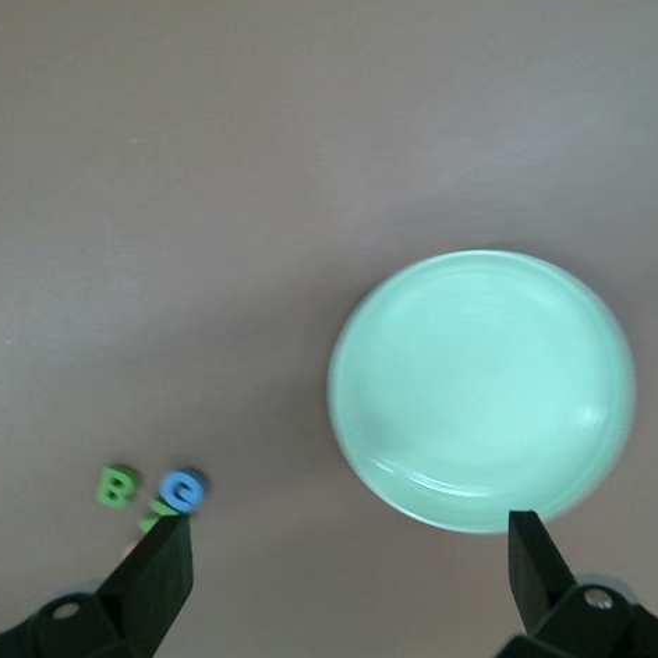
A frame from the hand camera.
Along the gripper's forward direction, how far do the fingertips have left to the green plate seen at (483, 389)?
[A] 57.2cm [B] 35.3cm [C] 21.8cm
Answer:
C
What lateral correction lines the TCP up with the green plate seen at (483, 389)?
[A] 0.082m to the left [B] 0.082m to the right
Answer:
B
